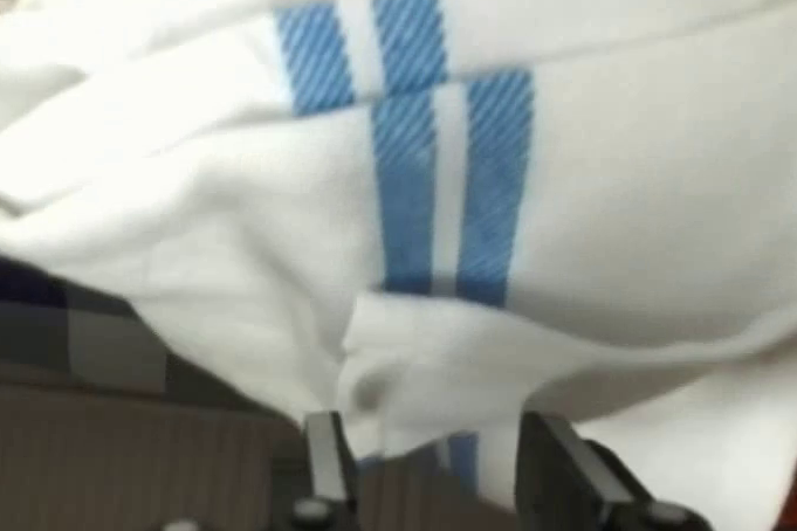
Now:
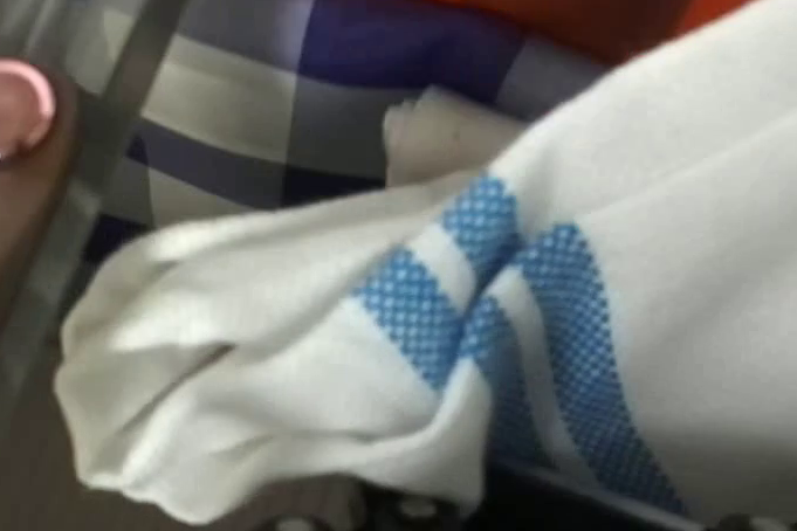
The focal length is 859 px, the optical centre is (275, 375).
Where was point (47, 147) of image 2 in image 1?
out of view
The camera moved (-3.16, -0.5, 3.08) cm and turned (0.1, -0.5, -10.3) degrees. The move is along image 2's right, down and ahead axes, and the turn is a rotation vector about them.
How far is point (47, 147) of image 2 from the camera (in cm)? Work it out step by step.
In image 1: out of view, so can't triangulate
Depth by eye ≈ 11.2 cm
